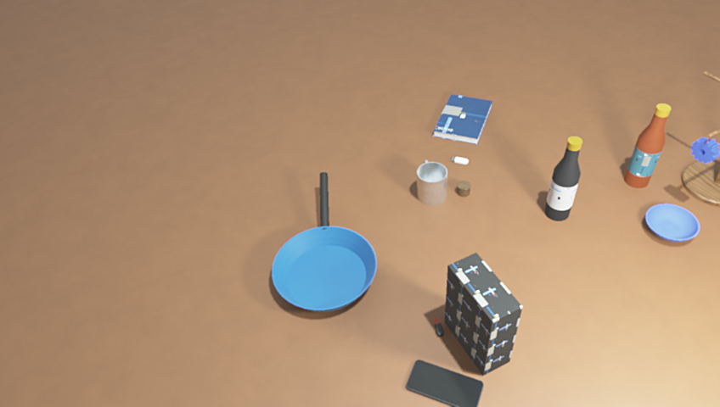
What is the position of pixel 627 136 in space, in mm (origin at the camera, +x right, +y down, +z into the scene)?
(752, -187, 1572)

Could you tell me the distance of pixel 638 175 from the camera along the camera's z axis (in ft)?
4.605

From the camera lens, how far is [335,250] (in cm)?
135.8

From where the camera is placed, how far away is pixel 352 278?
4.249ft

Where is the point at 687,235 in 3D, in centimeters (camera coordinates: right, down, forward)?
(76.2, 7.4, 130.2)

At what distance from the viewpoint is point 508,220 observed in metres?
1.390

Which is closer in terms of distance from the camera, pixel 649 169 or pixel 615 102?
pixel 649 169

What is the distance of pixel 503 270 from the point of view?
4.214ft

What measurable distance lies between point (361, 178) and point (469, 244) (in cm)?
36.4

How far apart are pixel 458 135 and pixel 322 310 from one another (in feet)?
2.238

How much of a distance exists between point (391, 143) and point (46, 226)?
97.1 cm

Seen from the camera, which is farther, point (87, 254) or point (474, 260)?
point (87, 254)

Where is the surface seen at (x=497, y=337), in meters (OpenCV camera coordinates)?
(0.250, 0.245, 1.020)

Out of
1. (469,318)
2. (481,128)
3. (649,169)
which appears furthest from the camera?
(481,128)

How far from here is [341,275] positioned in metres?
1.304

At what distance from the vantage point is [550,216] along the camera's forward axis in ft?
4.511

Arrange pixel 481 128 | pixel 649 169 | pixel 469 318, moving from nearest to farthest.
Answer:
pixel 469 318, pixel 649 169, pixel 481 128

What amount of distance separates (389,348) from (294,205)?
0.494 metres

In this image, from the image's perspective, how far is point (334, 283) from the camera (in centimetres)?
128.9

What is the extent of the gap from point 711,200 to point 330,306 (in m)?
0.962

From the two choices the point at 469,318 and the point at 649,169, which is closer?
the point at 469,318

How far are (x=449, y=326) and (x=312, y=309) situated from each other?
296 mm

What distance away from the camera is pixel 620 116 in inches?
64.43
